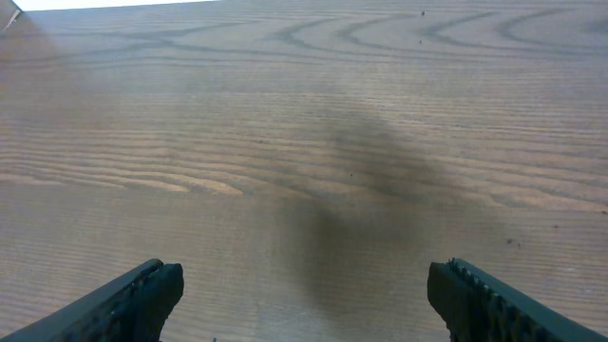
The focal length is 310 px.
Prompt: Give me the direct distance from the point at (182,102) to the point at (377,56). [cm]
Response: That's roughly 26.0 centimetres.

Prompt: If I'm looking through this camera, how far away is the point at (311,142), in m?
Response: 0.343 metres or so.

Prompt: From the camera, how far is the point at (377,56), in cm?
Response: That's 40.0 centimetres.

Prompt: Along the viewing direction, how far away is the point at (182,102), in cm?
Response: 40.0 centimetres from the camera.

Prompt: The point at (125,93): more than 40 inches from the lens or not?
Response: No.

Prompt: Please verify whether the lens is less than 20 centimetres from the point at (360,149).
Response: No.

